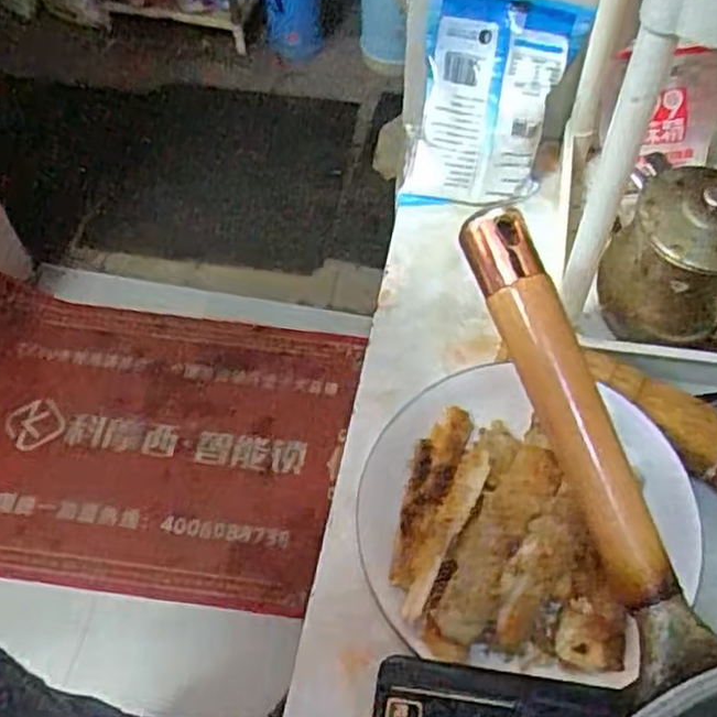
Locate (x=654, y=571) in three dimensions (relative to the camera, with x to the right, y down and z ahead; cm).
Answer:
(12.4, 8.9, 33.3)

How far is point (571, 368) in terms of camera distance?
0.35 metres

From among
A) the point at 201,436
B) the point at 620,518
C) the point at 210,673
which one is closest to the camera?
the point at 620,518

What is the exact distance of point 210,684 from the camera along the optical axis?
113.2cm

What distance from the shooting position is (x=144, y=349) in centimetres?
140.9

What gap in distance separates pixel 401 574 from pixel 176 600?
32.52 inches

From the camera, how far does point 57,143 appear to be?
6.125 feet

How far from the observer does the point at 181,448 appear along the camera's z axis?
4.279ft

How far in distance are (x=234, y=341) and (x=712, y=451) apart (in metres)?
1.06

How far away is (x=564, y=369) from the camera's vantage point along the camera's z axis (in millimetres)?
354

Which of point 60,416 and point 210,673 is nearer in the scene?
point 210,673

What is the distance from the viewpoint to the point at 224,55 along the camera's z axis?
1.89 m

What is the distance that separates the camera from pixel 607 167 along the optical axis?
40.5cm

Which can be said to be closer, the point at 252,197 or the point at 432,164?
the point at 432,164

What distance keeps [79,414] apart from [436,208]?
911 millimetres

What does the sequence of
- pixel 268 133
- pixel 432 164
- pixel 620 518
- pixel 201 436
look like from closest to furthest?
pixel 620 518, pixel 432 164, pixel 201 436, pixel 268 133

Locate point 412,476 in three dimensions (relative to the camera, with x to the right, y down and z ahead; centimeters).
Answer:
(3.3, 7.1, 48.9)

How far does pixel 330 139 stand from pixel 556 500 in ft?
4.78

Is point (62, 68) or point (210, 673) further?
point (62, 68)

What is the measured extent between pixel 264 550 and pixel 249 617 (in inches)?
3.83

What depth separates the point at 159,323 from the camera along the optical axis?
1.45 metres

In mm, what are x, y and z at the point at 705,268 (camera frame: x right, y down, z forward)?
(204, -53, 460)

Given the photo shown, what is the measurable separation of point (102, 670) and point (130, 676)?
0.134ft
